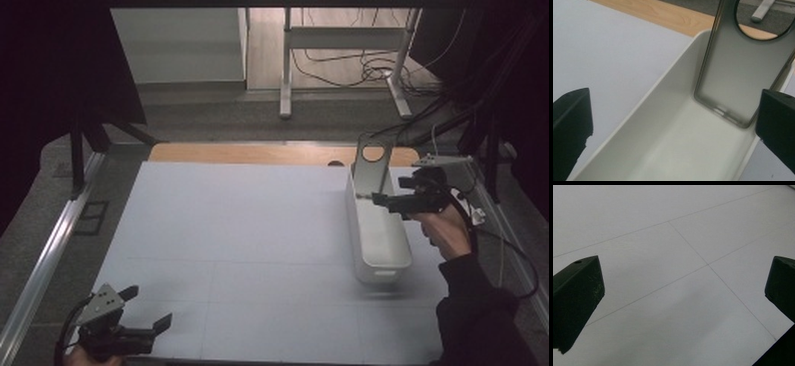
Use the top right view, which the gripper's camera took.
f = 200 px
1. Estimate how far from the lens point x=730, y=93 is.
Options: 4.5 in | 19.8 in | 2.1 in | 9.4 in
9.4 in
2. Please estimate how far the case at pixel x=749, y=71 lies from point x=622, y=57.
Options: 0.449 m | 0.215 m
0.215 m
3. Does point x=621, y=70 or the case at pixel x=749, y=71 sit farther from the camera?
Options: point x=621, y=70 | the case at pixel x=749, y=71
point x=621, y=70
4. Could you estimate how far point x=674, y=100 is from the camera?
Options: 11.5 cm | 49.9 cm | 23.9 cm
23.9 cm
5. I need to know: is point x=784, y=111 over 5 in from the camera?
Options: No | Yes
No
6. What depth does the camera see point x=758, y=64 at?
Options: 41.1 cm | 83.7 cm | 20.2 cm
20.2 cm
